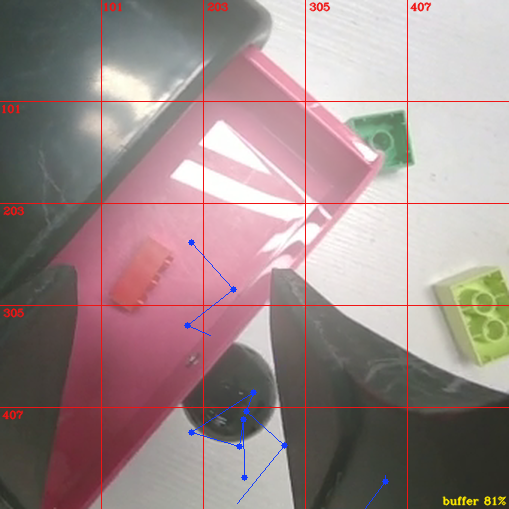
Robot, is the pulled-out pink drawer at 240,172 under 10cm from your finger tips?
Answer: Yes
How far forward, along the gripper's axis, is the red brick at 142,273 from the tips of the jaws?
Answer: 2.4cm
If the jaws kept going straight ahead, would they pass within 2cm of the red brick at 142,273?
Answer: No
